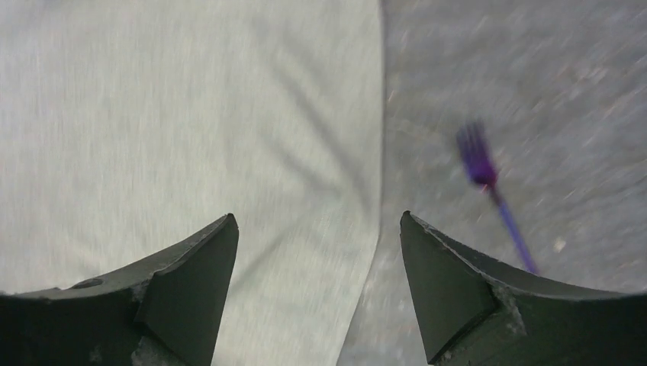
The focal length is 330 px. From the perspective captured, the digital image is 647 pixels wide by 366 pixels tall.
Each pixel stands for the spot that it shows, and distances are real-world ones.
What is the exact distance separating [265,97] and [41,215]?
0.225 metres

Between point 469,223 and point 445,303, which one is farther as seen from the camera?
point 469,223

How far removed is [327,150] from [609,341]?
9.69 inches

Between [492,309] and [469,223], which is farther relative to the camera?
[469,223]

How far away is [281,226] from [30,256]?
22.6 centimetres

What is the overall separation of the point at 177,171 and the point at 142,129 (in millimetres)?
49

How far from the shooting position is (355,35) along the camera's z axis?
28.3cm

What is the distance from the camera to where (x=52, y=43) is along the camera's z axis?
0.289m

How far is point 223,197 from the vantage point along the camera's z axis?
28.6cm

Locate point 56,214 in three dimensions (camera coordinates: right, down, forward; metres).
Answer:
(-0.236, 0.027, 0.290)

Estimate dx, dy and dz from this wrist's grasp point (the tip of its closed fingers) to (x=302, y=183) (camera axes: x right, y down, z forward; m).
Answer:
(-0.015, -0.017, 0.135)

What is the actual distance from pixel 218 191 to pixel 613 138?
34.1 cm

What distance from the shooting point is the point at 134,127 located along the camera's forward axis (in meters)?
0.288

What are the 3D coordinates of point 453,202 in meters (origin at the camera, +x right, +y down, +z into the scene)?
(0.113, 0.016, 0.281)

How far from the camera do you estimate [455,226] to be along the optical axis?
28.1 cm

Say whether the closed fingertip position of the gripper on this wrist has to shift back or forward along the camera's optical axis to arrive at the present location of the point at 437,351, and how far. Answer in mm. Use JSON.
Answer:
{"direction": "back", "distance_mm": 47}

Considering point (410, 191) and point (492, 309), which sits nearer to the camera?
point (492, 309)

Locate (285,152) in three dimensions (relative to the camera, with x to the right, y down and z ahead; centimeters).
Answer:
(-3.1, -2.7, 28.5)

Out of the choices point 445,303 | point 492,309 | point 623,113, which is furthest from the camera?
point 623,113

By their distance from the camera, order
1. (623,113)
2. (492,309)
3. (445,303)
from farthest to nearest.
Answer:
(623,113) > (445,303) > (492,309)

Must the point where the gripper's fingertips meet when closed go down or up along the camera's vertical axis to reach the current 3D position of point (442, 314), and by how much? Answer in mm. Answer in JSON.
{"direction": "down", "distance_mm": 22}

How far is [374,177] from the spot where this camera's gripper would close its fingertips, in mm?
143

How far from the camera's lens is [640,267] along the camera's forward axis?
278mm

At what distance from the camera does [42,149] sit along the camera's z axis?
290 mm

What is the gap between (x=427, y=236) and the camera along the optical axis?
0.112 metres

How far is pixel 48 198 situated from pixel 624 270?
50.4cm

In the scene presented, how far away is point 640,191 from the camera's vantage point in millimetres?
278
